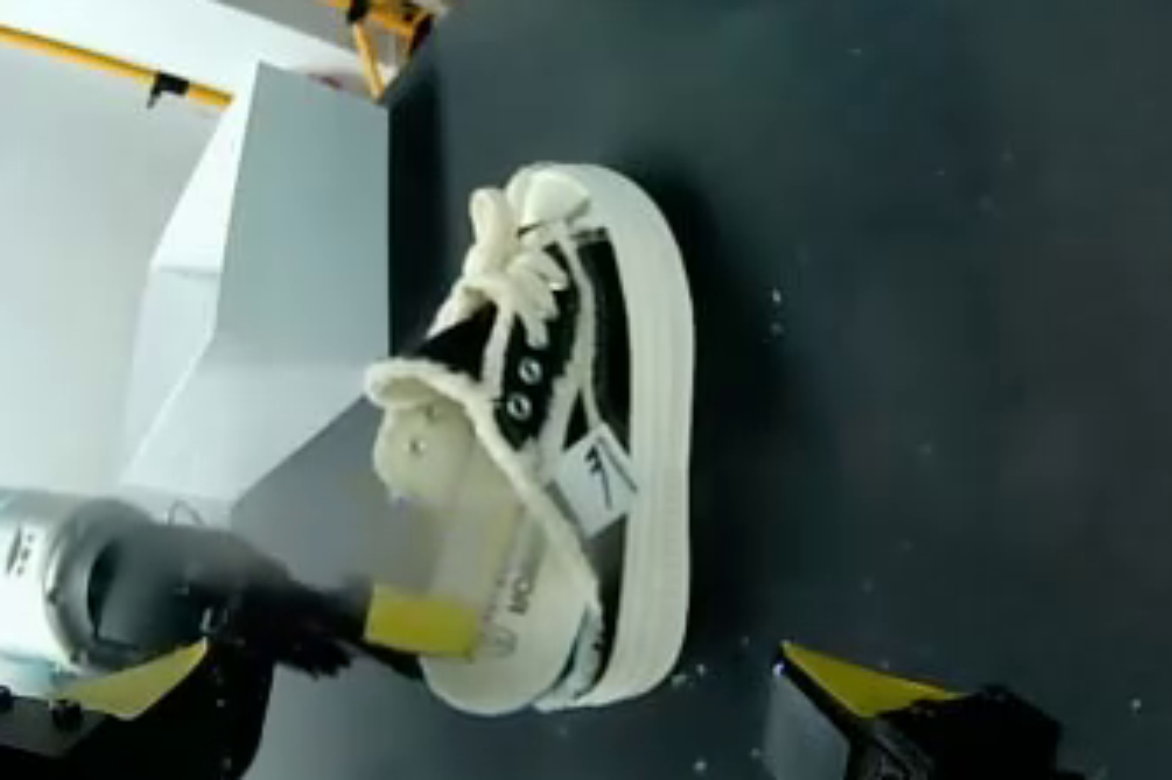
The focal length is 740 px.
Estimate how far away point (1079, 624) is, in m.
0.170
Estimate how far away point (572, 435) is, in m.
0.293
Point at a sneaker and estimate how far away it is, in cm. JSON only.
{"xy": [540, 414], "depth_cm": 28.7}
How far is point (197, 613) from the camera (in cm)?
28.2
